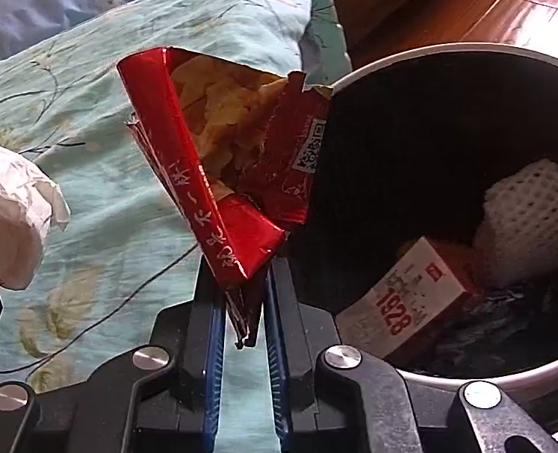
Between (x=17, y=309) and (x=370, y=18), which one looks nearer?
(x=17, y=309)

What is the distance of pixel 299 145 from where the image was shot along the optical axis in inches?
4.53

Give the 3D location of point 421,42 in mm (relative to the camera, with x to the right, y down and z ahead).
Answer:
(344, -420, 984)

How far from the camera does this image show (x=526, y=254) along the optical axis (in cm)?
25.4

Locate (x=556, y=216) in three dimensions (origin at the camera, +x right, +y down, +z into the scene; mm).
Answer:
(166, 1, 241)

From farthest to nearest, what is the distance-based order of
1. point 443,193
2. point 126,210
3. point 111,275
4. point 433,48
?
1. point 443,193
2. point 433,48
3. point 126,210
4. point 111,275

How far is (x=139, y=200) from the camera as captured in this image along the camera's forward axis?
219mm

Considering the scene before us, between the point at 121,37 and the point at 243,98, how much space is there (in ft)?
1.047

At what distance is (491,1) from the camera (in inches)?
39.54

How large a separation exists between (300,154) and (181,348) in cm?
5.6

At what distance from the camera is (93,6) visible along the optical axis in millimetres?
558

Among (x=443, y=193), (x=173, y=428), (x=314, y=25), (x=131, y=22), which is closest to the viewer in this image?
(x=173, y=428)

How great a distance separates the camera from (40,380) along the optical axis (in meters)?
0.170

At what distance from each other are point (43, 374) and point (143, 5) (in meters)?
0.361

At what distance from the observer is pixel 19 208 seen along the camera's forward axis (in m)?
0.149

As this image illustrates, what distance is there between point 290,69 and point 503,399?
0.276 m

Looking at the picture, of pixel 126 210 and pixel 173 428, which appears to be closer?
pixel 173 428

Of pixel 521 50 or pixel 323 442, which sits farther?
pixel 521 50

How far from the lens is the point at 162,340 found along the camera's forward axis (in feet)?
0.298

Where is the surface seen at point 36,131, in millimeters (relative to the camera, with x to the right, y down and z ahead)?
(-190, -70, 319)

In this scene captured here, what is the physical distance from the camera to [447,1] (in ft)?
3.459

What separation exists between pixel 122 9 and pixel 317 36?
0.755 ft

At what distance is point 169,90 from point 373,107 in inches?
7.47
